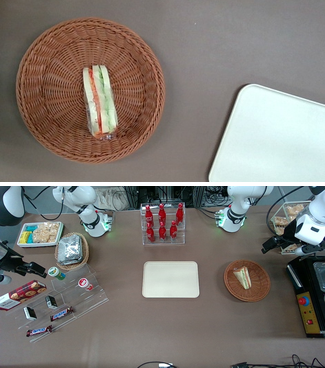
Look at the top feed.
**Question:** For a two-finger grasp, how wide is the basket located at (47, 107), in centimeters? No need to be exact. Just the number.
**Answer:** 29

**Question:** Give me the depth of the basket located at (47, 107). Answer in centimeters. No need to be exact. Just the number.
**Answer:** 58

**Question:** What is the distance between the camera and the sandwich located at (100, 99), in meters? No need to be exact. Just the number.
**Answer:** 0.50

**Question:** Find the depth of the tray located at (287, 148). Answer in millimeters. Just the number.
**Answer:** 634

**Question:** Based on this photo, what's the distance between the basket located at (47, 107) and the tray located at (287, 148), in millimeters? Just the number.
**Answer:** 563

